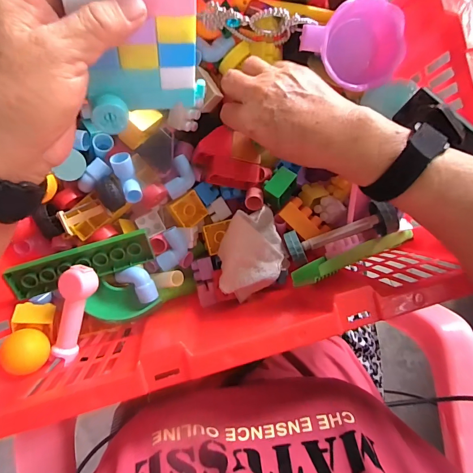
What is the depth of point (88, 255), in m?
0.31
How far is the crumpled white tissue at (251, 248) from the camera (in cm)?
33.9
